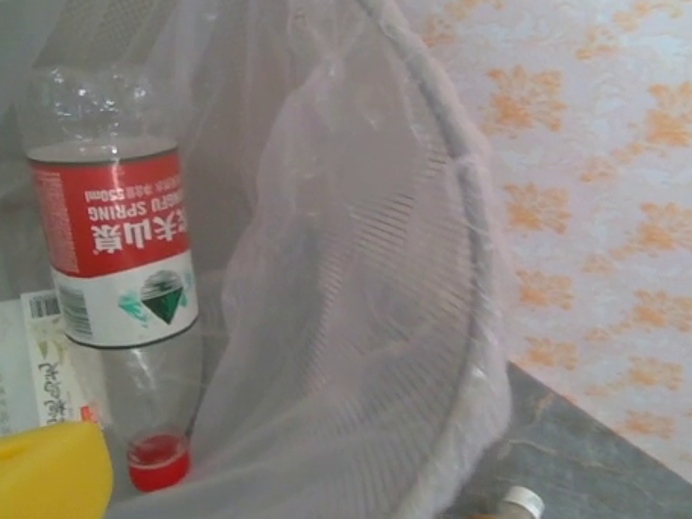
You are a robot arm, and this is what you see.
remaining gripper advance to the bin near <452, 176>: 141 mm
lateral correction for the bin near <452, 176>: 18 mm to the right
